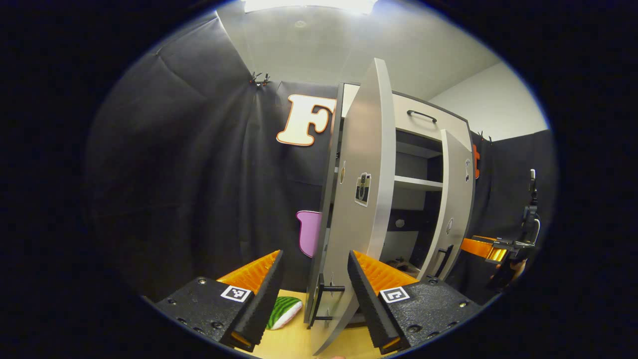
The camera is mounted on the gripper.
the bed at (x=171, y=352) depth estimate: Not in view.
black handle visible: Yes.
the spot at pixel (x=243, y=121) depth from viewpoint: 618 millimetres.
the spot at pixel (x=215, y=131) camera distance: 452 millimetres.
